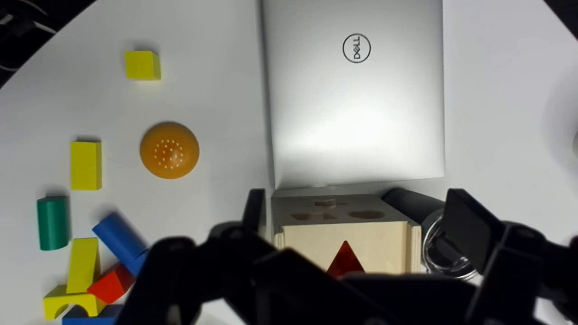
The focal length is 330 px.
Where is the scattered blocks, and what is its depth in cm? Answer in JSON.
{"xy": [85, 166], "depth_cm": 39.6}
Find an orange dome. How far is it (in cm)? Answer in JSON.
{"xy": [169, 150], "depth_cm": 39.8}
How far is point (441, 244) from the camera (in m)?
0.332
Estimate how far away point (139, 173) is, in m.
0.417
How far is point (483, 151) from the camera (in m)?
0.463
